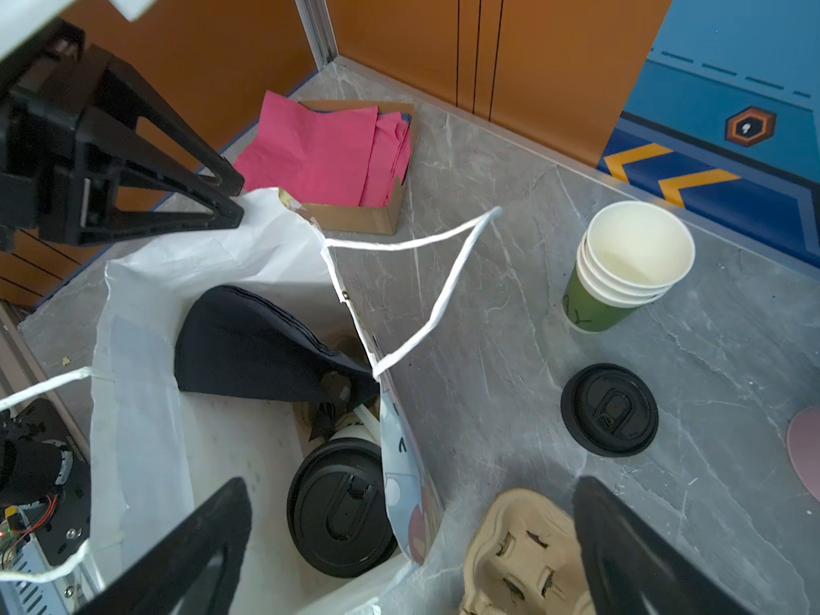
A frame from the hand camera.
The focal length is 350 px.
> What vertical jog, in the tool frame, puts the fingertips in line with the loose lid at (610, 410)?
Down 16.5 cm.
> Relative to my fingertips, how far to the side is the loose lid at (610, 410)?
Right 20.2 cm.
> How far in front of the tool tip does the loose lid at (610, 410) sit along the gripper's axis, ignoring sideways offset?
20.9 cm.
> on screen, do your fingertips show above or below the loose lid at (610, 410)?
Below.
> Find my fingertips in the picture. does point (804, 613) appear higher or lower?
Lower.
